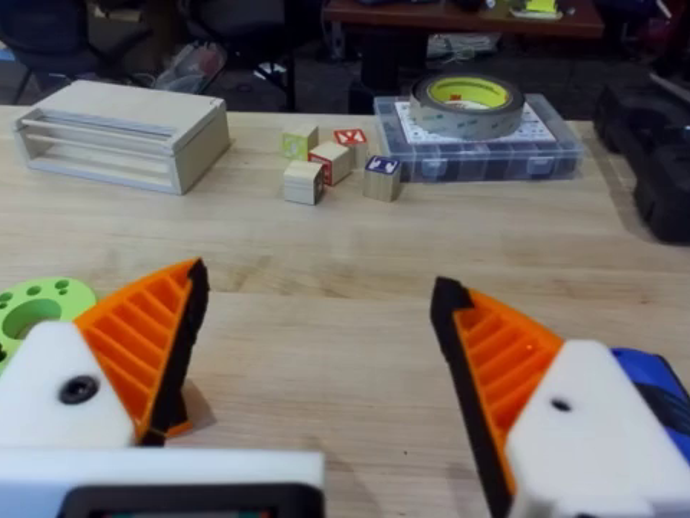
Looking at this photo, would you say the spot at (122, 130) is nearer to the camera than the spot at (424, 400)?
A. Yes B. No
B
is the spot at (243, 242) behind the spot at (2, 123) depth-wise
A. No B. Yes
A
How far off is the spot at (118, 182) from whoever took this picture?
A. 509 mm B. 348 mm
A
